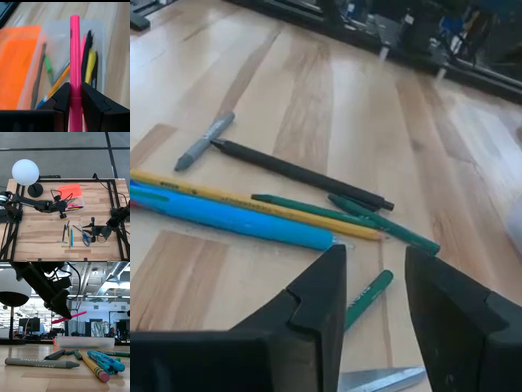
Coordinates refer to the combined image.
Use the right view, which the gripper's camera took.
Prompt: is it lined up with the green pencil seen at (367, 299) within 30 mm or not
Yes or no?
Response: no

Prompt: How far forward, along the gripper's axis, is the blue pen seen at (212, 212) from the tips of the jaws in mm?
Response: 92 mm

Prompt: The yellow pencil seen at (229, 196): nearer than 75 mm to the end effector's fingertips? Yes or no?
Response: no

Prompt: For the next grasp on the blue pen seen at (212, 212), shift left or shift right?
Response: left

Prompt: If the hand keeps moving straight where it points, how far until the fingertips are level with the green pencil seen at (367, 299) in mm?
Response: 71 mm

